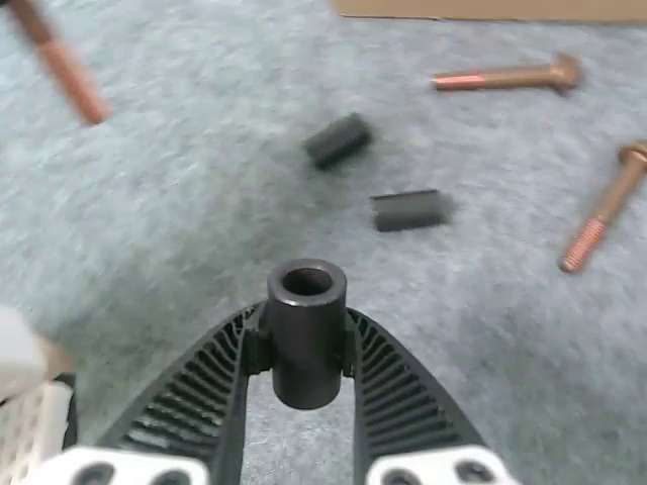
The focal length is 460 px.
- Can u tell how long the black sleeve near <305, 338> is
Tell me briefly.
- It comes to about 4.1 cm.
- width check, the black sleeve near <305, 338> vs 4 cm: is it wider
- no
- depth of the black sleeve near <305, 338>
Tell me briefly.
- About 11.1 cm.
